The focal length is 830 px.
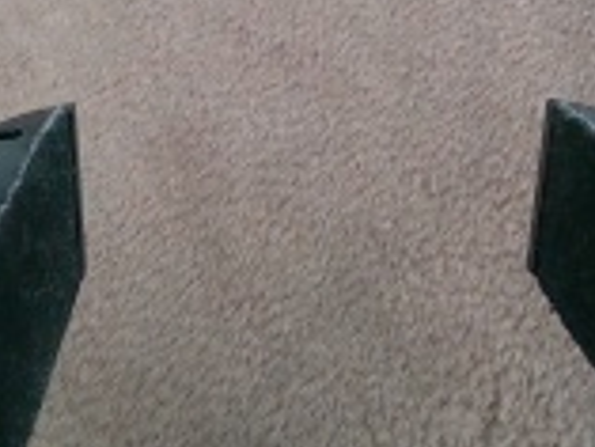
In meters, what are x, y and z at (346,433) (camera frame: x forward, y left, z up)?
(0.157, -0.008, -0.038)

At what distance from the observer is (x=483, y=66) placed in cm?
19.7

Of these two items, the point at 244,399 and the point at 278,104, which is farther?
the point at 278,104

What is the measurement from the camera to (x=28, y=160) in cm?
8.6

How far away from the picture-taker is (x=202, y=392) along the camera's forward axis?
160 millimetres

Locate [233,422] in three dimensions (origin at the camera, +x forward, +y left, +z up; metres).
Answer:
(0.158, 0.012, -0.037)

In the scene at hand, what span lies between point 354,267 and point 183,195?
0.131 feet

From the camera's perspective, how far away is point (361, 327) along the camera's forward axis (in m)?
0.167

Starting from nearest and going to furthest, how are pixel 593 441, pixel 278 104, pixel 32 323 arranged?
pixel 32 323 → pixel 593 441 → pixel 278 104

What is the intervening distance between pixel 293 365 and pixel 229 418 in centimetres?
1.6

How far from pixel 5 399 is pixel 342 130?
124mm

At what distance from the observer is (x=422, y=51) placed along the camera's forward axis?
0.653 ft

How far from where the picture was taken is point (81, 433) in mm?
156

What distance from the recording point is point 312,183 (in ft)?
0.596

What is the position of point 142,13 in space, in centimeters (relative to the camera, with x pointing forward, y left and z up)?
(20.3, 4.0, 5.4)

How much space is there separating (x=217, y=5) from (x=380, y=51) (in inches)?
1.69

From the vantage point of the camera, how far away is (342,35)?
0.201 meters

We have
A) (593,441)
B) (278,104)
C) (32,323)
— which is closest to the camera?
(32,323)

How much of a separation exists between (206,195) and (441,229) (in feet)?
0.165

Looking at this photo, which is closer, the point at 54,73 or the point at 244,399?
the point at 244,399

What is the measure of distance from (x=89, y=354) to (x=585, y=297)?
0.101 meters

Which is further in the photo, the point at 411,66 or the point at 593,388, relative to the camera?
the point at 411,66

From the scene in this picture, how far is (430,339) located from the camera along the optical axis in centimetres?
16.6
